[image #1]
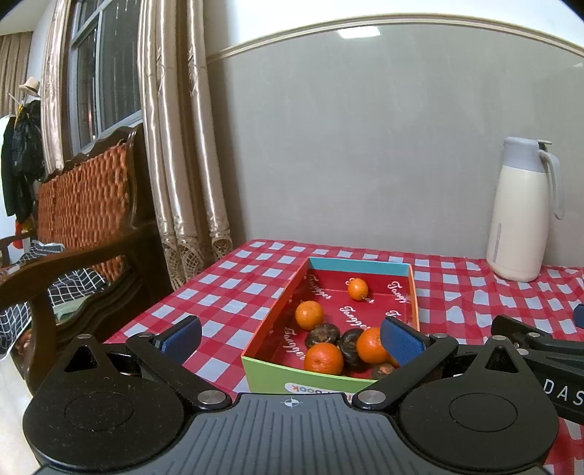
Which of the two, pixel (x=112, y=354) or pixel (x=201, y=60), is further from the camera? pixel (x=201, y=60)
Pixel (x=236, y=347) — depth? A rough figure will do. 33 centimeters
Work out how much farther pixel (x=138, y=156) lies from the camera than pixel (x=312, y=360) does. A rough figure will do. 44 centimeters
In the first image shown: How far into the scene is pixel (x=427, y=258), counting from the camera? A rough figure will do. 52 centimeters
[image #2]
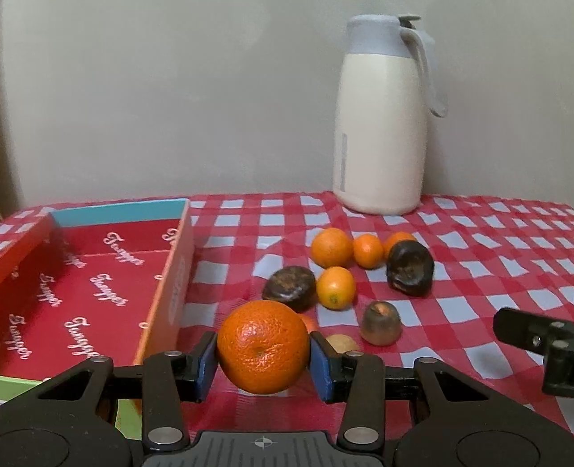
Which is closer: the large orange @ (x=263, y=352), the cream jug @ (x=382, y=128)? the large orange
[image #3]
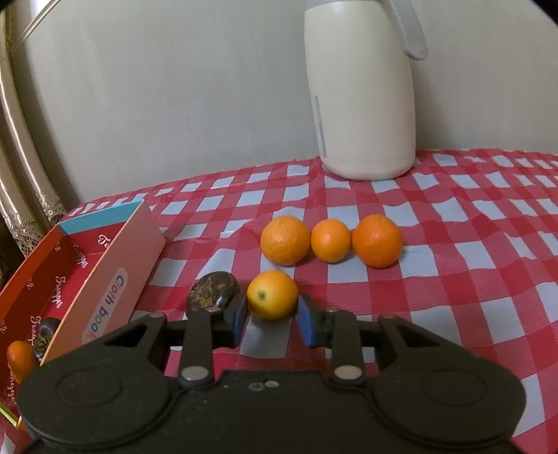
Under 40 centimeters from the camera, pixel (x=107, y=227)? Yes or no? yes
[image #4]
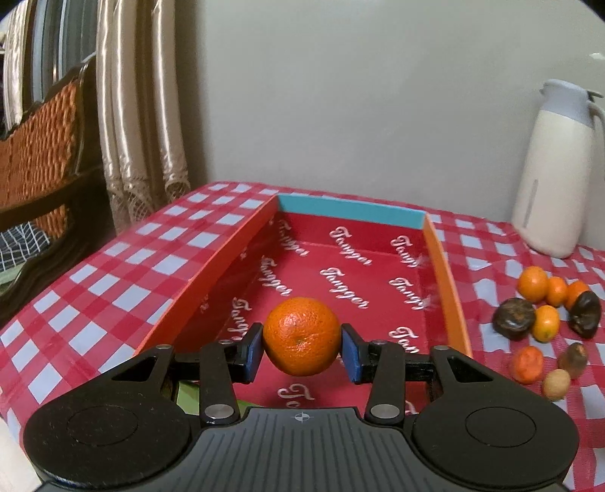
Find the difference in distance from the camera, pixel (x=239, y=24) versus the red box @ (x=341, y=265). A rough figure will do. 12 centimeters
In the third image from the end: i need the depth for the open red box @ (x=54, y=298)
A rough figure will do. 25 centimeters
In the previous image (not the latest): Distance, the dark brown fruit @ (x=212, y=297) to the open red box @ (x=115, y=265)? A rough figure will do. 9 centimeters
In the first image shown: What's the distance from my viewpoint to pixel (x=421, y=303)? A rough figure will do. 39 centimeters
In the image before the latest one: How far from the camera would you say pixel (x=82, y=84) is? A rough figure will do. 36 centimeters
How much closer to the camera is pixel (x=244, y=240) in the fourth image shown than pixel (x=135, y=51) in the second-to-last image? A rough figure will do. 9 centimeters
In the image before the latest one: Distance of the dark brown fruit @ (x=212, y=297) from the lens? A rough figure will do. 16 centimeters
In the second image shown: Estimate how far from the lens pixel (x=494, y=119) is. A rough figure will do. 50 centimeters
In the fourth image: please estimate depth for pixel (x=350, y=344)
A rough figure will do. 11 centimeters
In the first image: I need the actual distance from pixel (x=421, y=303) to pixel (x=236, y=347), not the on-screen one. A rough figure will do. 28 centimeters
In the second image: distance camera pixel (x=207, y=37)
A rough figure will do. 45 centimeters
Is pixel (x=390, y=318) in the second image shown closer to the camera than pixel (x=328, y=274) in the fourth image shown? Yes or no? yes
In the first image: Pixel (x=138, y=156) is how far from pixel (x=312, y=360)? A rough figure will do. 77 centimeters
